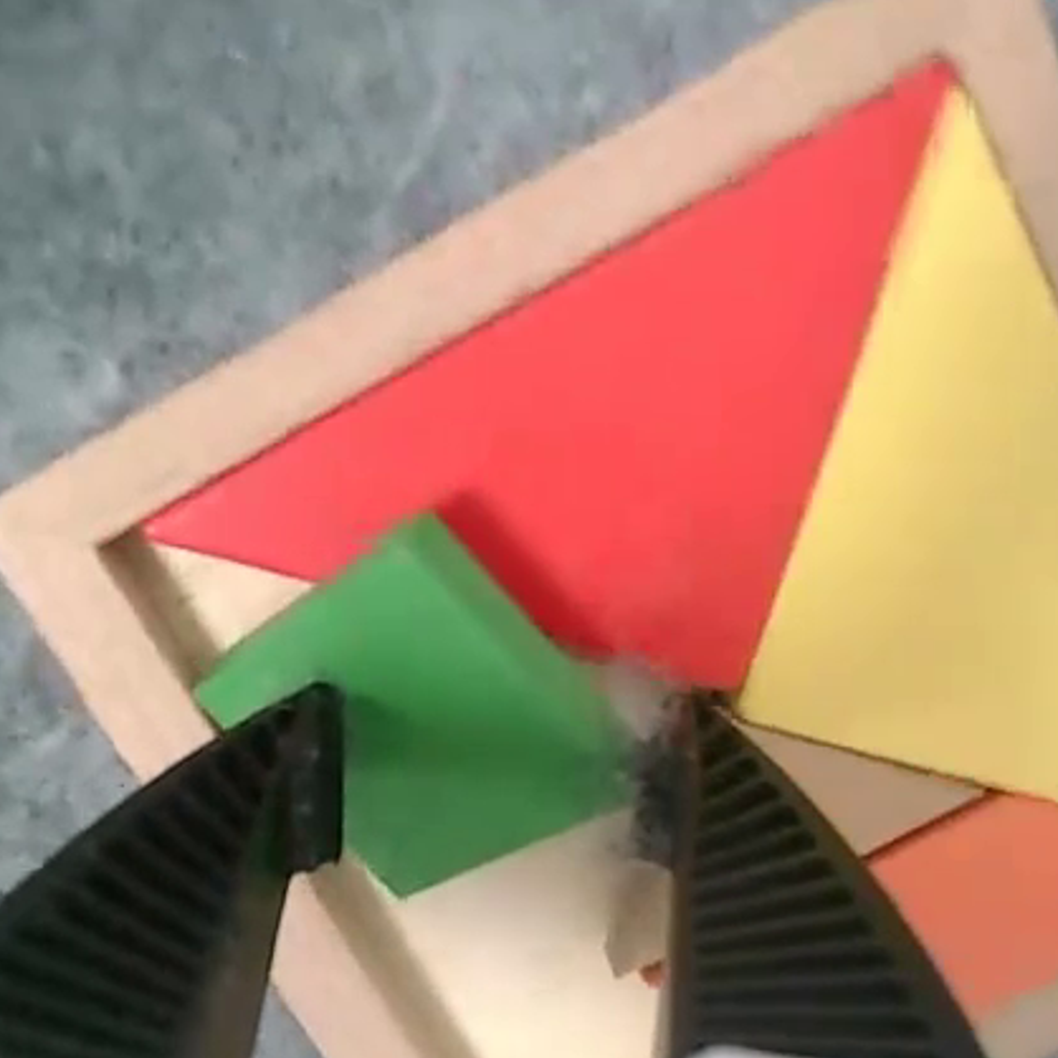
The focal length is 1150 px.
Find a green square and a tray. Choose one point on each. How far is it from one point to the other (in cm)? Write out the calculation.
Green square: pixel (434, 725), depth ≈ 12.6 cm
Tray: pixel (82, 573), depth ≈ 12.6 cm
Offset across the image ≈ 4.2 cm
Depth offset = 12.6 − 12.6 = 0.0 cm
Distance = √(offset across the image² + depth offset²) = √(4.2² + 0.0²) = 4.2 cm
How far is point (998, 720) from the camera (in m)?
0.132
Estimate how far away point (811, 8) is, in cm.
12.3
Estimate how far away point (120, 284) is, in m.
0.127
